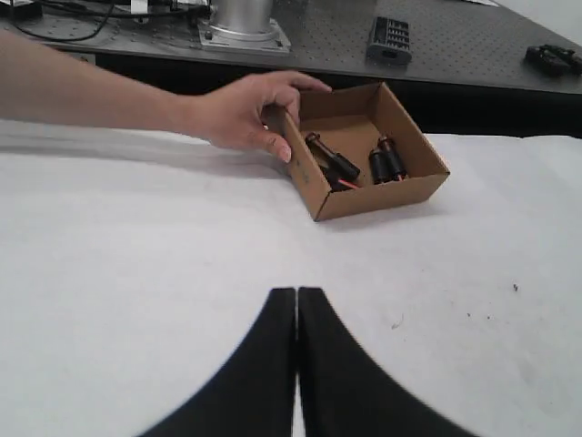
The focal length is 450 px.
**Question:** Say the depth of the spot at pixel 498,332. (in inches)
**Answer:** 14.7

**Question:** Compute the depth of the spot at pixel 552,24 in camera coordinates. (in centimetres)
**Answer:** 109.7

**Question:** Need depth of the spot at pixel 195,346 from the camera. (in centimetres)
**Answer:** 31.5

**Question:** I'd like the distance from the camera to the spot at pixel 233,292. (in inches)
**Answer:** 14.1

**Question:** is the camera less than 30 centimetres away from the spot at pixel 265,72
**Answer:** no

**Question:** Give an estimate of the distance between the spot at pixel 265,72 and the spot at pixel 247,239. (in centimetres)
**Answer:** 29.3

